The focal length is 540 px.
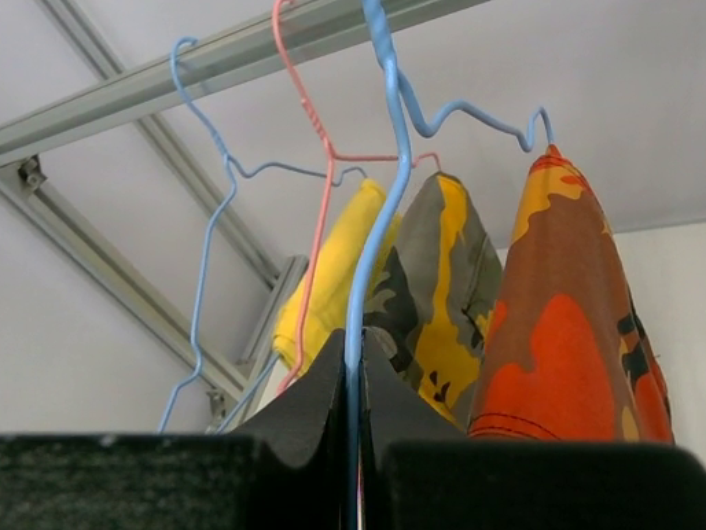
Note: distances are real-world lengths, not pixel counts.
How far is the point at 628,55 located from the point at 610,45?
2.4 centimetres

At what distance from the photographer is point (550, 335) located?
0.222 metres

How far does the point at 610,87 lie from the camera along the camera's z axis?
635 millimetres

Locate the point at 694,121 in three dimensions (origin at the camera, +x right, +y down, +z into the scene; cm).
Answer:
(40.9, -17.2, 63.8)

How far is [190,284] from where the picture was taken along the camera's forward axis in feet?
2.922

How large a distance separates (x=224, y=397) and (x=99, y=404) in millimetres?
170

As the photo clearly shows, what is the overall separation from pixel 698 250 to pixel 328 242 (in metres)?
0.491

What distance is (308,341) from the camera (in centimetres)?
44.7

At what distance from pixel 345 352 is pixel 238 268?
0.903 m

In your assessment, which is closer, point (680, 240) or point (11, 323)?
point (11, 323)

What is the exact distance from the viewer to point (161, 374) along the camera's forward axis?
2.623ft

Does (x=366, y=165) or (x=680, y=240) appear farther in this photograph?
(x=366, y=165)

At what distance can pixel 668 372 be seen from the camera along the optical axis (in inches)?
23.03

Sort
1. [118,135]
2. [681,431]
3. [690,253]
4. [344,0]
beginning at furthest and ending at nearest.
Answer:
[118,135] → [690,253] → [681,431] → [344,0]

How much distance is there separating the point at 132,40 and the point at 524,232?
0.680 meters

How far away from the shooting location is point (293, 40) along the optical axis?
34.4 cm

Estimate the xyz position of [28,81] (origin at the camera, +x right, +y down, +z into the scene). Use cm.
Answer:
(-41.0, -23.1, 68.2)

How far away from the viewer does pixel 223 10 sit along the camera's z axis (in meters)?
0.688

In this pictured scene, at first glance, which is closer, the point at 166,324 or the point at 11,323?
the point at 11,323

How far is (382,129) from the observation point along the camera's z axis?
0.761 meters

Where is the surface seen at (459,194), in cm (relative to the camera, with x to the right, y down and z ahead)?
(10.8, -7.1, 54.5)

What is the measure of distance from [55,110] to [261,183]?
1.463 ft

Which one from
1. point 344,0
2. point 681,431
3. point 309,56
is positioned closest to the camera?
point 344,0
